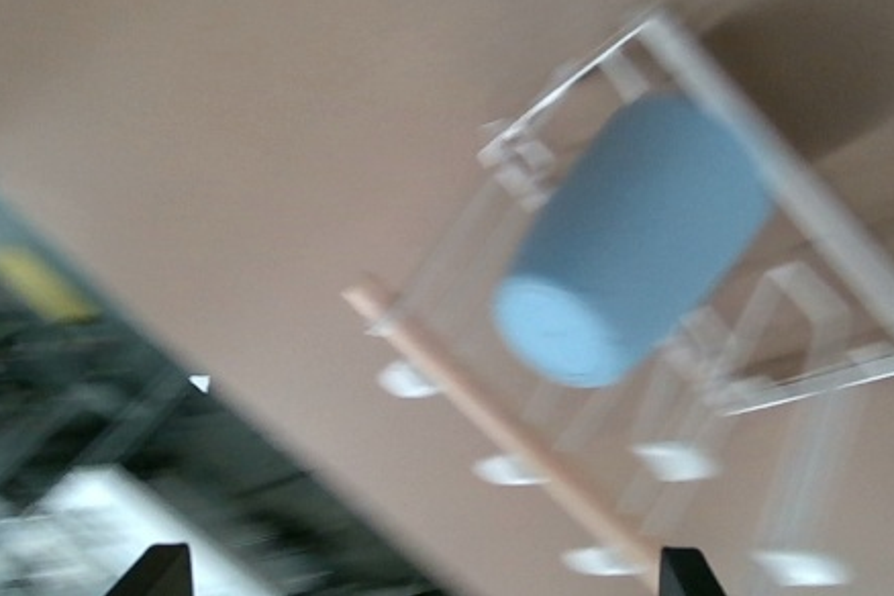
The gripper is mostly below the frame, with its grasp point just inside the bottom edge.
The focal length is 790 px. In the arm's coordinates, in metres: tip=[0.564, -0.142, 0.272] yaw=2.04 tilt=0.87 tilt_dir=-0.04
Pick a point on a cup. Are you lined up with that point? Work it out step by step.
Cup: at (633, 237)
Where the gripper would land if lowered straight down: (771, 17)
Offset right in the picture ≈ -0.008 m
Offset up in the picture ≈ -0.020 m
Picture right, in the arm's axes = (cos(yaw), sin(yaw)) = (cos(2.04), sin(2.04)) = (-0.452, 0.892)
Picture up, in the arm's axes = (-sin(yaw), cos(yaw)) = (-0.892, -0.452)
Move = offset right * picture right + offset up * picture up = -0.008 * (-0.452, 0.892) + (-0.020) * (-0.892, -0.452) = (0.021, 0.002) m
Target = tip + move = (0.564, -0.142) + (0.021, 0.002) = (0.585, -0.140) m
Distance to move = sqrt(0.021^2 + 0.002^2) = 0.021 m
Lined up (within 0.02 m)? 0.021 >= 0.02, so no
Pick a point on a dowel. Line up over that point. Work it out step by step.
Dowel: at (501, 427)
Where the gripper would land if lowered straight down: (771, 17)
Offset right in the picture ≈ -0.036 m
Offset up in the picture ≈ -0.100 m
Picture right, in the arm's axes = (cos(yaw), sin(yaw)) = (cos(2.04), sin(2.04)) = (-0.452, 0.892)
Picture up, in the arm's axes = (-sin(yaw), cos(yaw)) = (-0.892, -0.452)
Move = offset right * picture right + offset up * picture up = -0.036 * (-0.452, 0.892) + (-0.100) * (-0.892, -0.452) = (0.105, 0.013) m
Target = tip + move = (0.564, -0.142) + (0.105, 0.013) = (0.669, -0.129) m
Distance to move = sqrt(0.105^2 + 0.013^2) = 0.106 m
Lined up to begin with (within 0.02 m)? 0.106 >= 0.02, so no
